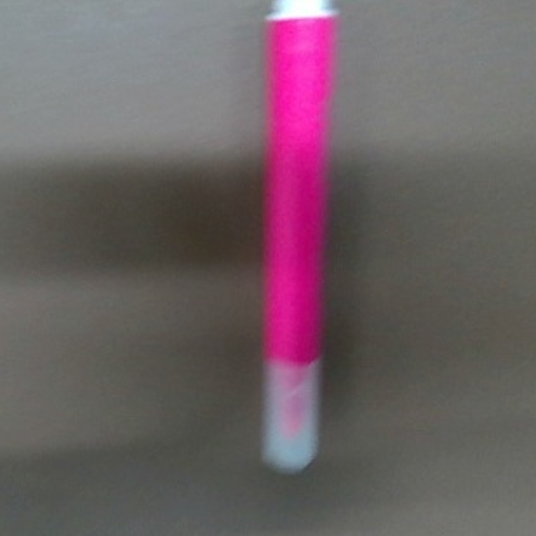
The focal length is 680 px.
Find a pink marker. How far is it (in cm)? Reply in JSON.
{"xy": [301, 20], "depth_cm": 16.2}
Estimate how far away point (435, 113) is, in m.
0.179
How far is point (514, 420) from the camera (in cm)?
21.9
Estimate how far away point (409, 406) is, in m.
0.215
